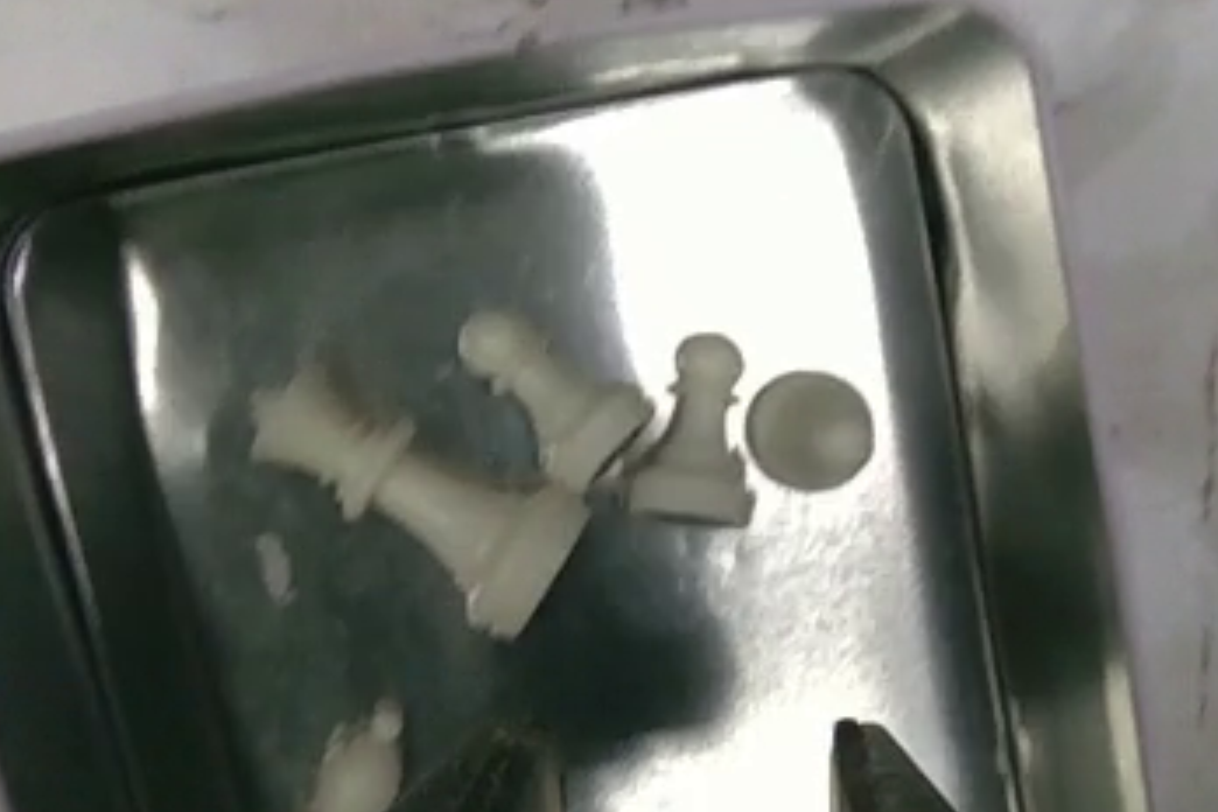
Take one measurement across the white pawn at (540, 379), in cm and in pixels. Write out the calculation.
Actual size ~ 2.4 cm
Edge pixels: (476, 315), (615, 454)
Apparent size = sqrt((615 - 476)**2 + (454 - 315)**2) = 197 px
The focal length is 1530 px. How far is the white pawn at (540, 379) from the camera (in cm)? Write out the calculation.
Depth = focal length * actual size / apparent size = 1530 * 2.4 / 197 = 18.6 cm
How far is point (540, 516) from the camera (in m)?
0.190
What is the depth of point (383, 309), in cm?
18.9
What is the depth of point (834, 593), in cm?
20.3
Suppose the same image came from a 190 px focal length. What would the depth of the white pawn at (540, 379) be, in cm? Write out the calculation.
Depth = focal length * actual size / apparent size = 190 * 2.4 / 197 = 2.3 cm
